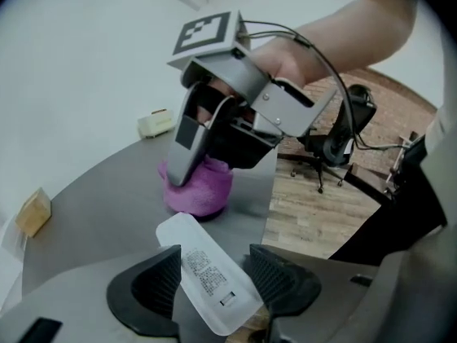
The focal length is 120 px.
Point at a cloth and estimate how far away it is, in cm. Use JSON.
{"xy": [198, 191], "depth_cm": 14.1}
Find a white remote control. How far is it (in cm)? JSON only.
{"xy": [209, 274], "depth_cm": 9.9}
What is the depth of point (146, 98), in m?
0.64
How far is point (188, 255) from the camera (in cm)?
11.6
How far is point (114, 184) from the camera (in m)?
0.28
